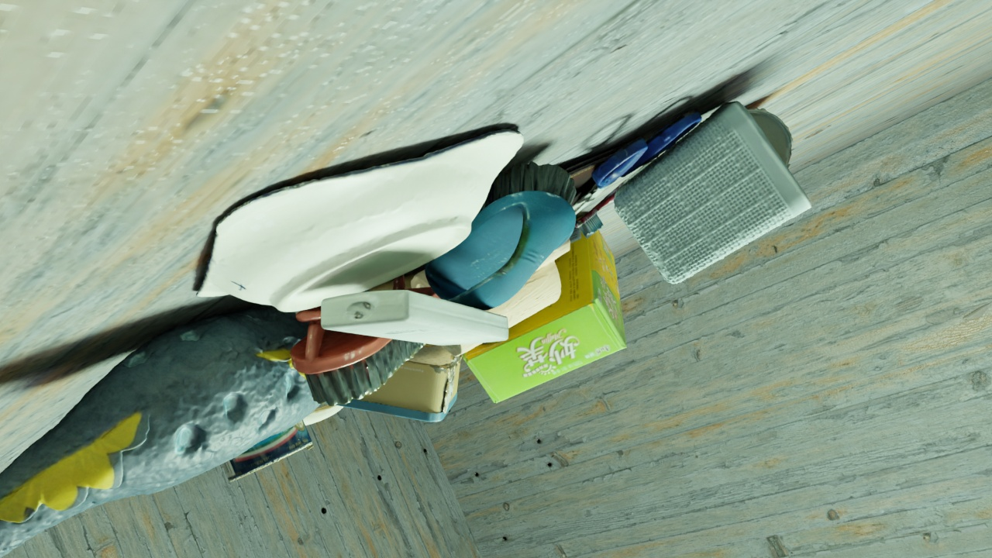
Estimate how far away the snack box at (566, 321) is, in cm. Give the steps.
Opposite edges: (464, 359), (619, 291)
Physical size across the view ~ 19.1 cm
Size in the image = sqrt((619 - 464)**2 + (359 - 291)**2) = 169 px
Focal length ~ 710 px
Distance = focal length * physical size / size in the image = 710 * 19.1 / 169 = 80.2 cm
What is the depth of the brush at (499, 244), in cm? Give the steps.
Opposite edges: (564, 169), (456, 302)
Physical size across the view ~ 11.1 cm
Size in the image = sqrt((564 - 456)**2 + (302 - 169)**2) = 171 px
Distance = focal length * physical size / size in the image = 710 * 11.1 / 171 = 46.1 cm
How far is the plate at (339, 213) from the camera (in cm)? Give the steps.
Opposite edges: (213, 240), (523, 143)
Physical size across the view ~ 17.4 cm
Size in the image = sqrt((523 - 213)**2 + (240 - 143)**2) = 325 px
Distance = focal length * physical size / size in the image = 710 * 17.4 / 325 = 38.0 cm
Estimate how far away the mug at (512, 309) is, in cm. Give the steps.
Opposite edges: (409, 282), (570, 248)
Physical size across the view ~ 13.8 cm
Size in the image = sqrt((570 - 409)**2 + (282 - 248)**2) = 165 px
Distance = focal length * physical size / size in the image = 710 * 13.8 / 165 = 59.4 cm
